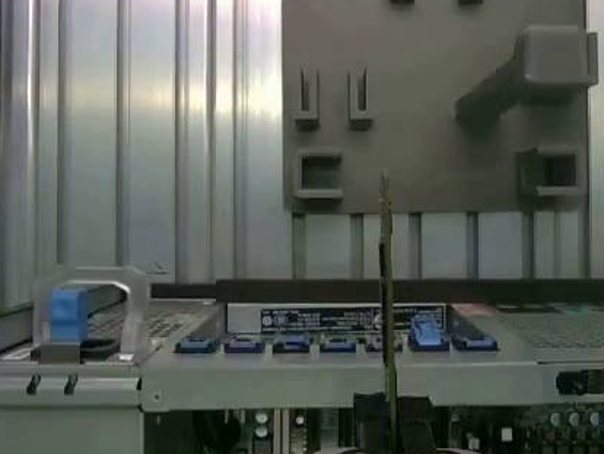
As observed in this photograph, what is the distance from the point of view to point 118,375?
0.23m

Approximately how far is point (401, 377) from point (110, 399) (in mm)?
113

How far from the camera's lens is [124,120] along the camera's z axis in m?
0.40

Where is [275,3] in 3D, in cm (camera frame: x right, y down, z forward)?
(-1.8, -15.3, 39.2)

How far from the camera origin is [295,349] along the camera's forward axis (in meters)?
0.25

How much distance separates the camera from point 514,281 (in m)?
0.38

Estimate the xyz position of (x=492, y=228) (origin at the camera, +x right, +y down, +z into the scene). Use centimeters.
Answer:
(13.1, 0.1, 38.7)

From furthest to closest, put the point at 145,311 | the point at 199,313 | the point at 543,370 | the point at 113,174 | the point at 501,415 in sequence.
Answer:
the point at 113,174, the point at 501,415, the point at 199,313, the point at 145,311, the point at 543,370

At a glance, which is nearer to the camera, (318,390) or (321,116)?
(318,390)

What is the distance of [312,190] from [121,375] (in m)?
0.16

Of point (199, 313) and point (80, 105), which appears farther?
point (80, 105)

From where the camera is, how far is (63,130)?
402 millimetres

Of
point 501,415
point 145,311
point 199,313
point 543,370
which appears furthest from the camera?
point 501,415

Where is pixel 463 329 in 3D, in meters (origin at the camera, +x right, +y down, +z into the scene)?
(0.092, 0.058, 0.324)

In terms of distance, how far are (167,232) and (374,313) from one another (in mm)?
149

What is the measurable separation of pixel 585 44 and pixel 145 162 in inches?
11.08

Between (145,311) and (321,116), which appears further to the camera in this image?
(321,116)

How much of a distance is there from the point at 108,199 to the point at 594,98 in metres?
0.34

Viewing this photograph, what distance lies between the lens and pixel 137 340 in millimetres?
256

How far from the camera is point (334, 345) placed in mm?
252

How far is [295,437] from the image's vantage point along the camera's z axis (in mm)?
377

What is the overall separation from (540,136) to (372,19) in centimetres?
13.8

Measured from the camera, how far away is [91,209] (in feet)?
1.32
